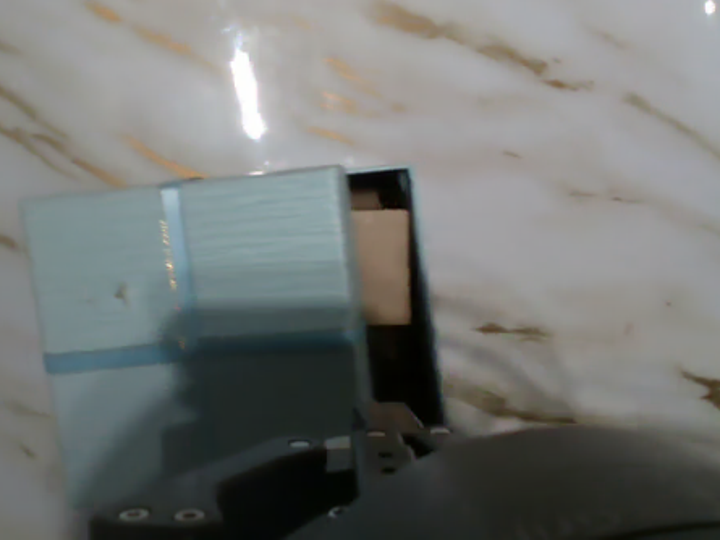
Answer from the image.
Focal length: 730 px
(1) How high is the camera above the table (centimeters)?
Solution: 41.5 centimeters
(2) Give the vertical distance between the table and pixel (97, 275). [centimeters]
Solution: 7.6 centimeters
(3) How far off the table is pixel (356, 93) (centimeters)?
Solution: 0.0 centimeters
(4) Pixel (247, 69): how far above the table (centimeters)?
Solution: 0.0 centimeters
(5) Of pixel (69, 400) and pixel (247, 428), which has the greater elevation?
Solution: Pixel (247, 428)
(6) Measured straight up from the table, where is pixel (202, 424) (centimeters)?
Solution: 8.4 centimeters
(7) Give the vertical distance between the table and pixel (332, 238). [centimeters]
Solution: 10.3 centimeters
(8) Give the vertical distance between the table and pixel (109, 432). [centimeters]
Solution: 7.3 centimeters
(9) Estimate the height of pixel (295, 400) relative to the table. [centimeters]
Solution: 9.6 centimeters
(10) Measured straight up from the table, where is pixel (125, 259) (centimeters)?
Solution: 8.0 centimeters
